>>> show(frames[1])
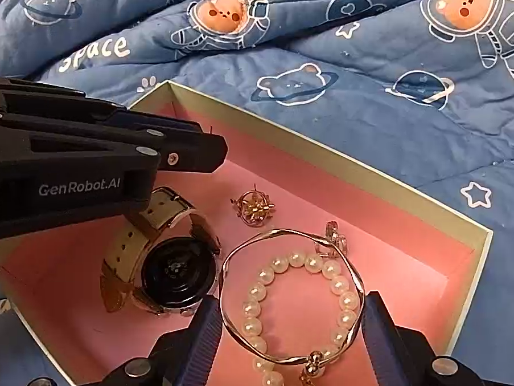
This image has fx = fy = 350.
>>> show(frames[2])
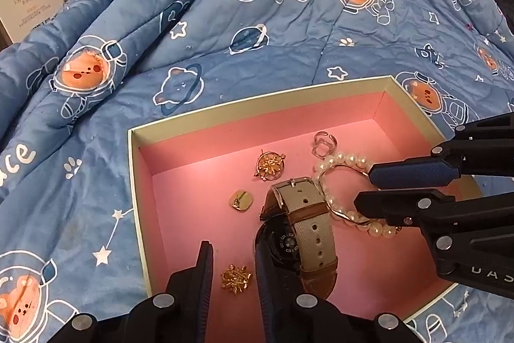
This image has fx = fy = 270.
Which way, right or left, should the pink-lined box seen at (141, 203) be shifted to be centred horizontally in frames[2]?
right
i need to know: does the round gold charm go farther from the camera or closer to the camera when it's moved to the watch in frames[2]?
closer
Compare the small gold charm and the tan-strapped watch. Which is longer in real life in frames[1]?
tan-strapped watch
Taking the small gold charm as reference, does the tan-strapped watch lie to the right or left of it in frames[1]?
left
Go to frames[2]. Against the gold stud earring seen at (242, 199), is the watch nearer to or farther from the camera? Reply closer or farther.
closer
